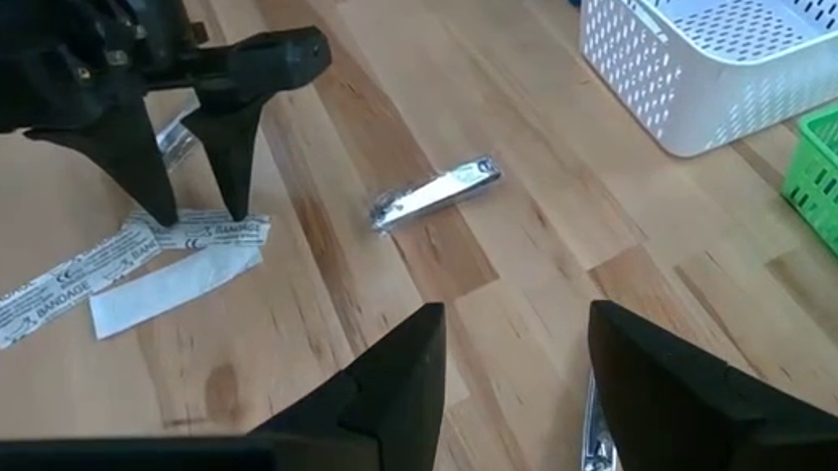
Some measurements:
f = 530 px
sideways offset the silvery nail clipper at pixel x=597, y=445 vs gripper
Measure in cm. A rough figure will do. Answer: Should be 4 cm right.
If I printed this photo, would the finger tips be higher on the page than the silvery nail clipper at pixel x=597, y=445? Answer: Yes.
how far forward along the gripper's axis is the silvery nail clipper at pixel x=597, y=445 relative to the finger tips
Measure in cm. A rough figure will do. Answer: 9 cm from the fingertips.
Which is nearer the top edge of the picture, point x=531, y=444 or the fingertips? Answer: The fingertips are closer to the top edge than point x=531, y=444.
